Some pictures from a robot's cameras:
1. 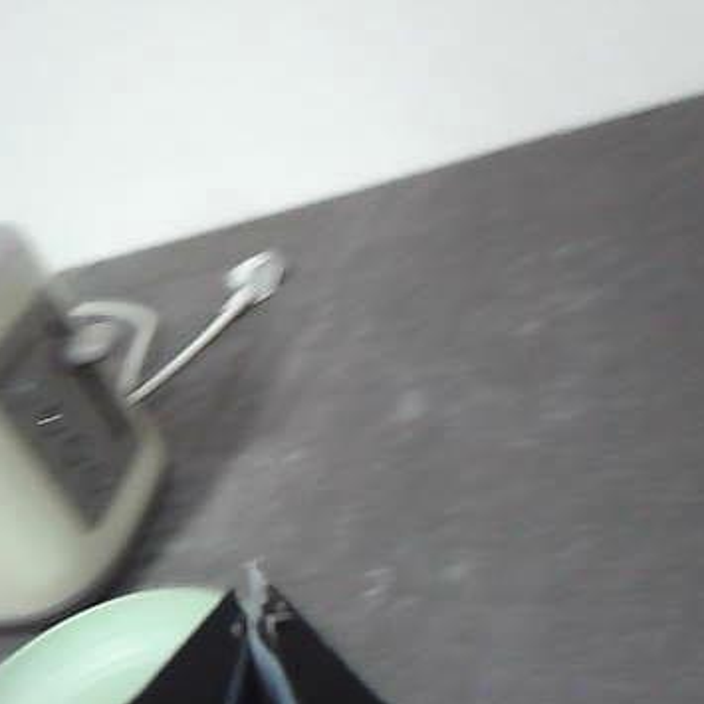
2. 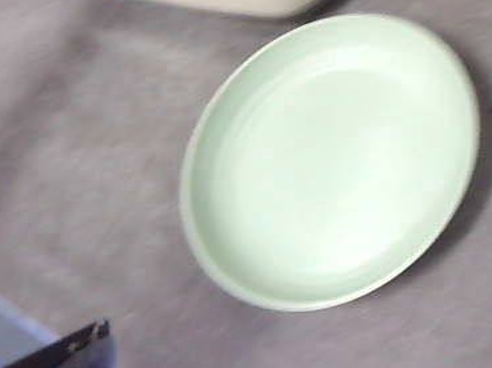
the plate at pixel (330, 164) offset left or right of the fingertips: Right: 3 millimetres
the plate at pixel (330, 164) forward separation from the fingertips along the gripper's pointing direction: 265 millimetres
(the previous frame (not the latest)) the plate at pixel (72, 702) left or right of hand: Left
